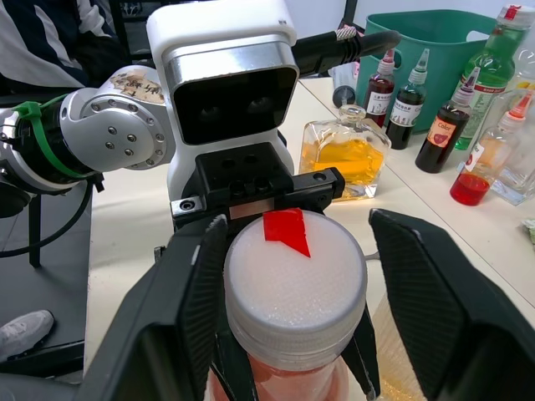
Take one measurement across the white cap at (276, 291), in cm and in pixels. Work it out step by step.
Real span ≈ 4.0 cm
Opposite edges: (225, 291), (365, 291)
Span in pixels = 365 - 225 = 140 px
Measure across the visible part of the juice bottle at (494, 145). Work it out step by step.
Real span ≈ 4.0 cm
Opposite edges: (481, 137), (509, 156)
Span in pixels = sqrt((509 - 481)^2 + (156 - 137)^2) = 34 px
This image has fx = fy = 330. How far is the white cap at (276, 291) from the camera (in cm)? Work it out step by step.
Depth = focal length * real span / span in pixels = 330 * 4.0 / 140 = 9.4 cm
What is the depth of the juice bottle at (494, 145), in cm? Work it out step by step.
Depth = focal length * real span / span in pixels = 330 * 4.0 / 34 = 38.8 cm
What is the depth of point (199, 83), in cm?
9.4
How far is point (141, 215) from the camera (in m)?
0.36
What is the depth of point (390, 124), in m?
0.49
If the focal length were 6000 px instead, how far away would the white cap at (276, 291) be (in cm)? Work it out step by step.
Depth = focal length * real span / span in pixels = 6000 * 4.0 / 140 = 171.4 cm
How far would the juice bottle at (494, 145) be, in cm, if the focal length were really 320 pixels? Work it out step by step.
Depth = focal length * real span / span in pixels = 320 * 4.0 / 34 = 37.6 cm
